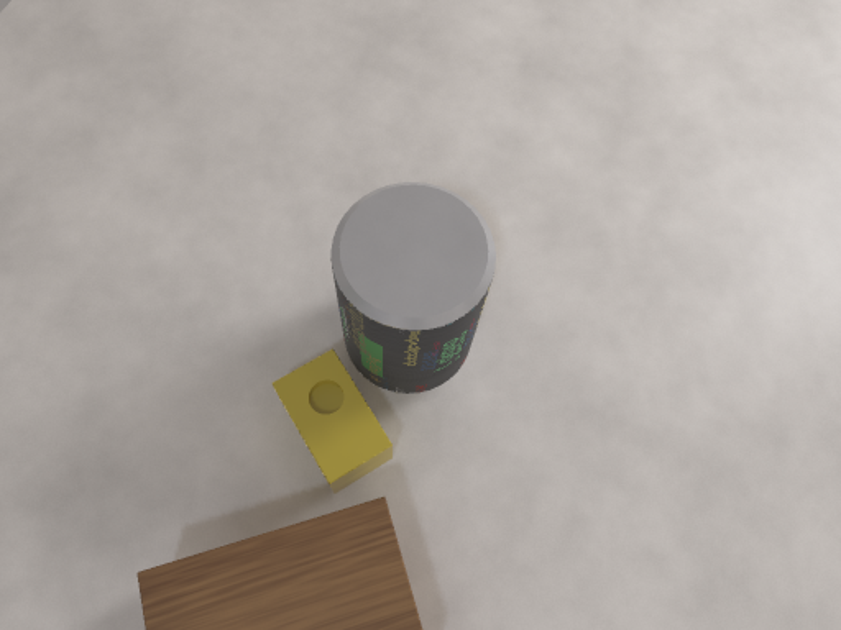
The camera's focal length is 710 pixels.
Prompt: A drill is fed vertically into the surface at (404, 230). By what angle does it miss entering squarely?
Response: approximately 0°

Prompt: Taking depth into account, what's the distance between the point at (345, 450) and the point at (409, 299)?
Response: approximately 4 in

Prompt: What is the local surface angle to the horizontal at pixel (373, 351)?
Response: approximately 90°

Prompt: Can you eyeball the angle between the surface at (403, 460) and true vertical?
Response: approximately 90°

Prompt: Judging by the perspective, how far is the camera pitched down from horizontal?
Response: approximately 68°

